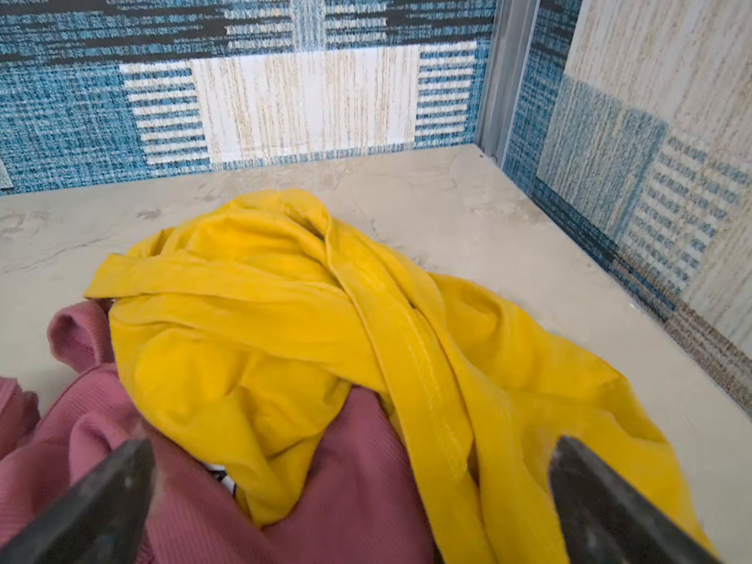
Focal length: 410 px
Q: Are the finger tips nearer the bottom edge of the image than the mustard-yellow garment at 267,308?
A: yes
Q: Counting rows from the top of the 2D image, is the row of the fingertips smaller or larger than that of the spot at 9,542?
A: smaller
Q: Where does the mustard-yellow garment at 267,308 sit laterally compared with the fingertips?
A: left by 3.4 centimeters
